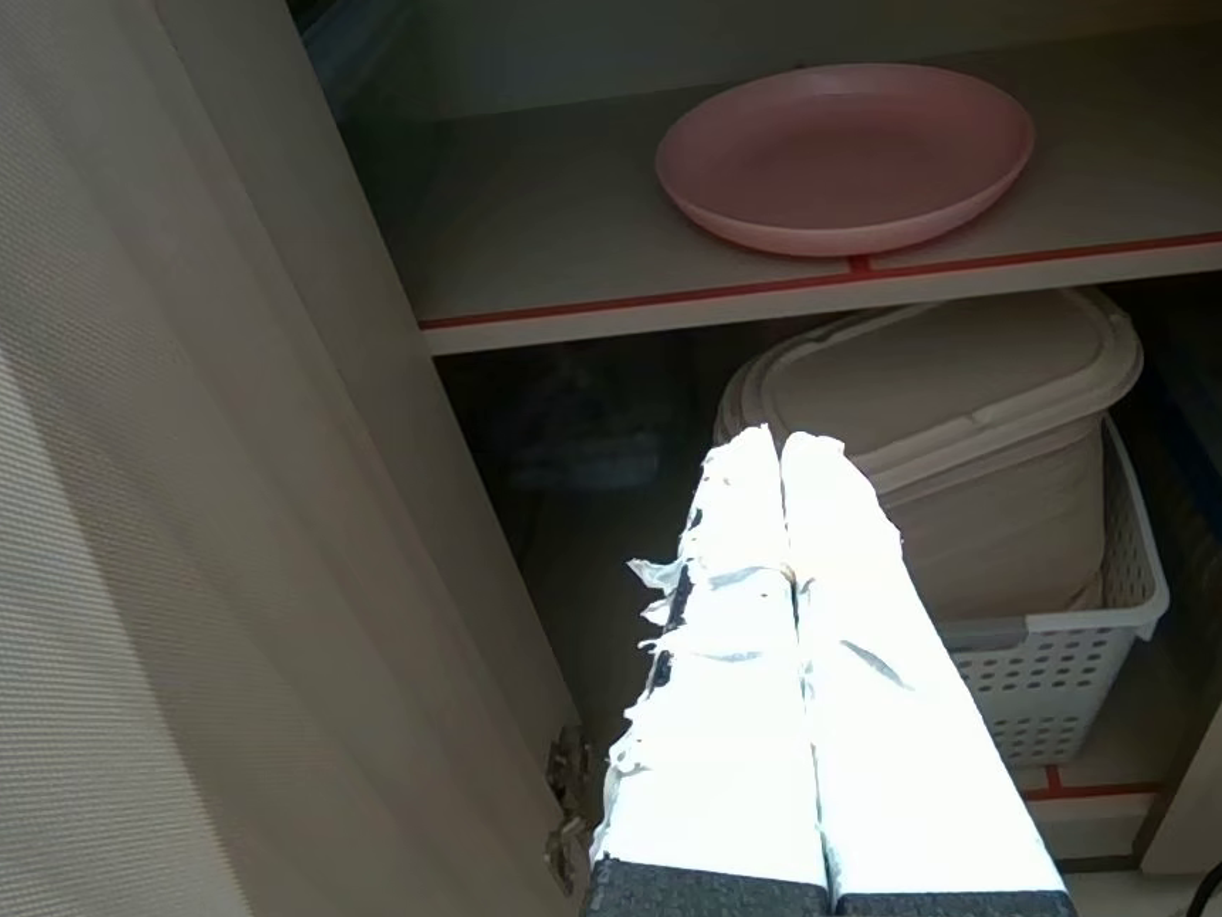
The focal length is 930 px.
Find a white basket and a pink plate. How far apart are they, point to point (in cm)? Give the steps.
White basket: pixel (1036, 662), depth: about 58.8 cm
Pink plate: pixel (835, 161), depth: about 52.6 cm
Offset in the image plane: about 32.5 cm
Depth offset = 58.8 - 52.6 = 6.2 cm
Straight-line distance = sqrt(offset in the image plane^2 + depth offset^2) = sqrt(32.5^2 + 6.2^2) = 33.1 cm
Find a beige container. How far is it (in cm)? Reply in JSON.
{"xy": [961, 392], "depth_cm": 52.0}
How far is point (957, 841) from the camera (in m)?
0.071
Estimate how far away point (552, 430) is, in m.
1.008
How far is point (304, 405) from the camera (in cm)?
32.8
